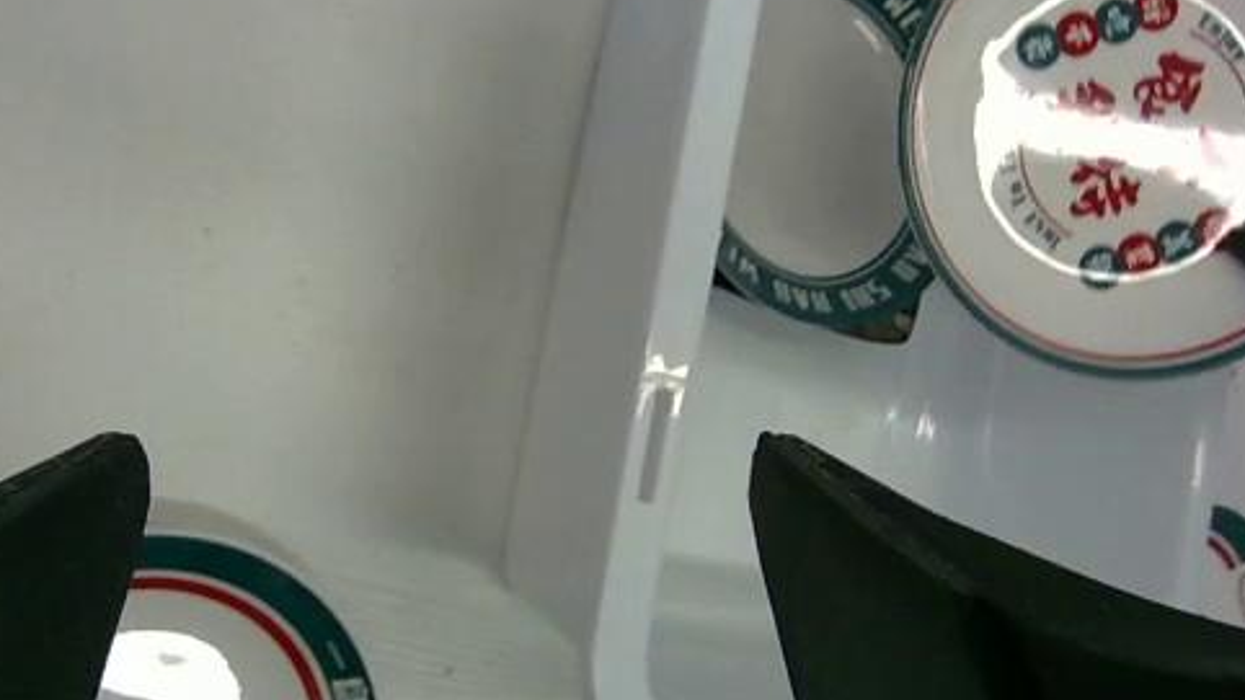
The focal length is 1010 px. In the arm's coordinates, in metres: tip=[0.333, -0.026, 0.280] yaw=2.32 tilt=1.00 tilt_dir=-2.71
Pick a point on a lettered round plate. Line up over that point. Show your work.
Lettered round plate: at (1106, 86)
Where the gripper would land: (174, 412)
Error right in the image ≈ 0.335 m
Error up in the image ≈ 0.127 m
Image right, in the arm's axes = (cos(yaw), sin(yaw)) = (cos(2.32), sin(2.32)) = (-0.681, 0.732)
Image up, in the arm's axes = (-sin(yaw), cos(yaw)) = (-0.732, -0.681)
Move = error right · image right + error up · image up = 0.335 · (-0.681, 0.732) + 0.127 · (-0.732, -0.681) = (-0.321, 0.159) m
Goal = tip + move = (0.333, -0.026) + (-0.321, 0.159) = (0.012, 0.133) m
Length of the move = √((-0.321)² + 0.159²) = 0.358 m
Lined up to begin with (within 0.02 m)? 0.358 ≥ 0.02, so no
